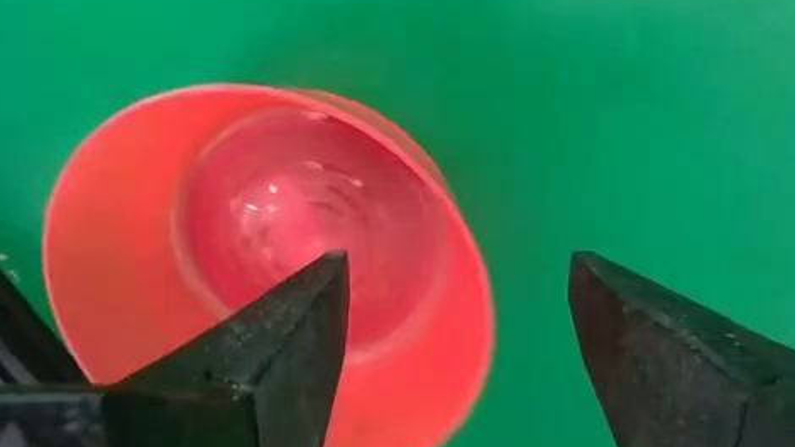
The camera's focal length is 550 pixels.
How much distance separates the camera from the red bowl at [271, 234]? Spell it out.
=> eighteen centimetres
Sideways distance, fingertips to the red bowl at [271, 234]? Spell it out.
=> five centimetres to the left
